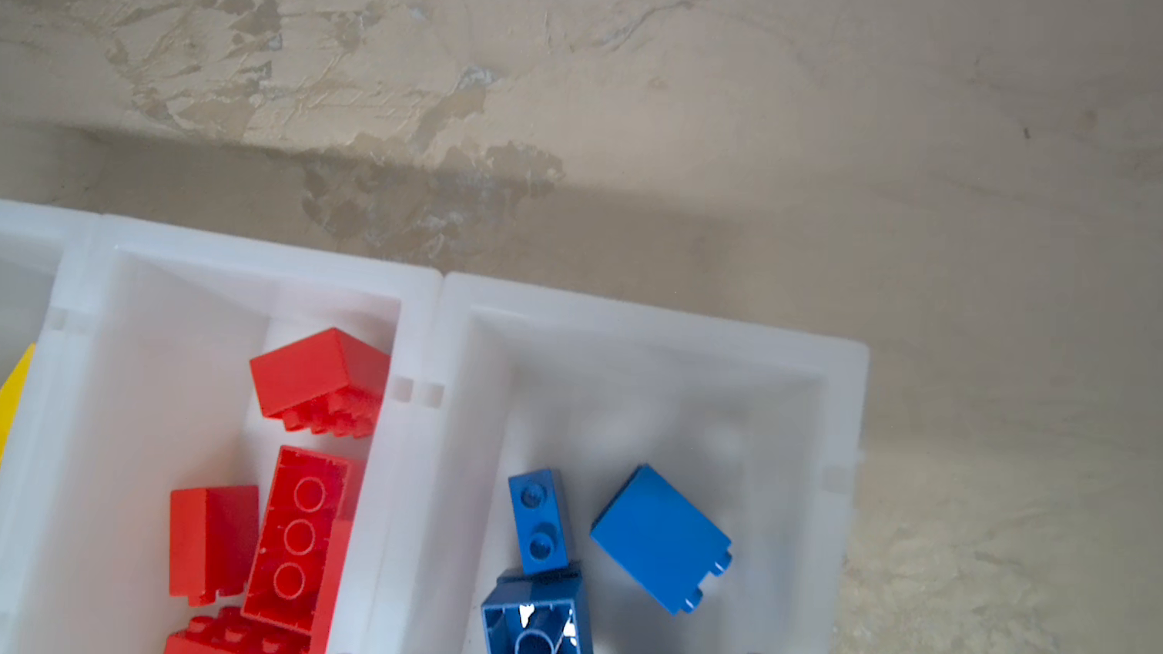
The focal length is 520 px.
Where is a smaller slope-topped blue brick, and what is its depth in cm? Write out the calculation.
Pixel: (651, 528)
Edges: (614, 497), (703, 579)
Size in the image = √((703 - 614)² + (579 - 497)²) = 121 px
Physical size ≈ 4.0 cm
Depth = focal length × physical size / size in the image = 520 × 4.0 / 121 = 17.2 cm
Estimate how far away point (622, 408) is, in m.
0.219
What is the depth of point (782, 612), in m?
0.140
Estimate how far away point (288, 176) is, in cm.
25.7
